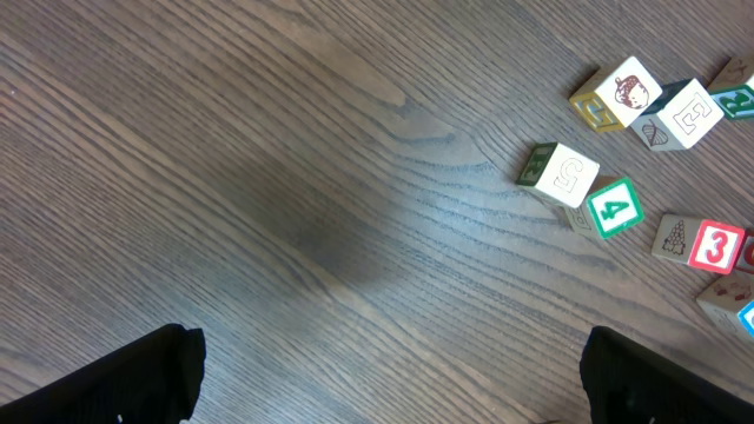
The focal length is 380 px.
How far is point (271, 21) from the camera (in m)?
0.235
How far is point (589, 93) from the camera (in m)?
0.226
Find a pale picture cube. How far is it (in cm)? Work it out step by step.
Position in the image: (559, 174)
Endpoints: (529, 159), (588, 188)
Size in pixels = sqrt((588 - 529)**2 + (188 - 159)**2) = 66 px
Real size ~ 3.9 cm
Distance from the camera = focal length * real size / size in pixels = 380 * 3.9 / 66 = 22.5 cm
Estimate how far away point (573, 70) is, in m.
0.249
